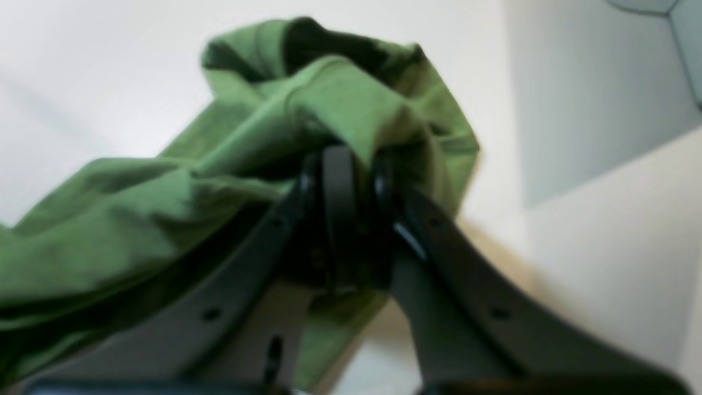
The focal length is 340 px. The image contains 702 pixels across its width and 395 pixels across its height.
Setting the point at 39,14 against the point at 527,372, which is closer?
the point at 527,372

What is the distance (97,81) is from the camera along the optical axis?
28.3 cm

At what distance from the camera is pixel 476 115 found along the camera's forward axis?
26.9cm

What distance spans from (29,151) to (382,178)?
30.5cm

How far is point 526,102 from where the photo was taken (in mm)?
272

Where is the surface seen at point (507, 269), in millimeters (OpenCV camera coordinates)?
(107, 49, 232)

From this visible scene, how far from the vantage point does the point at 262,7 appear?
30.6 cm

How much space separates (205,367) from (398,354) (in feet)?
0.617

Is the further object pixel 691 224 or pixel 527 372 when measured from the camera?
pixel 691 224

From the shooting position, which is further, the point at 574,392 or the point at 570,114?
the point at 570,114

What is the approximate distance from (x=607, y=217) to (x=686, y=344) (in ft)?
0.299

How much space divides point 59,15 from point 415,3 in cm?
31.6

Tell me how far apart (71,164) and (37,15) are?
0.521ft

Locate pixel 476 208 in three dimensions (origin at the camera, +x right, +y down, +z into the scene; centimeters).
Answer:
(9.1, 0.8, 24.5)

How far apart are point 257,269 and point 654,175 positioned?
1.015 feet

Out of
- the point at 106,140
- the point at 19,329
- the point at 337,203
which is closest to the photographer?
the point at 337,203

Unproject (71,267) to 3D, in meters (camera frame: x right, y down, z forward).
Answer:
(-0.147, 0.037, 0.183)

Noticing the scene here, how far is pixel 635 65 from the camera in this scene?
0.283m

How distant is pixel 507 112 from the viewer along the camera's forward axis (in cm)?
27.0

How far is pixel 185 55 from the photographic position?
0.290 metres

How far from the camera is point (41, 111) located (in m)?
0.274

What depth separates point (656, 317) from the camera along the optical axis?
0.219 metres

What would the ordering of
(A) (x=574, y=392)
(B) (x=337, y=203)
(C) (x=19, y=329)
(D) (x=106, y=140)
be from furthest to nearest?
1. (D) (x=106, y=140)
2. (C) (x=19, y=329)
3. (B) (x=337, y=203)
4. (A) (x=574, y=392)
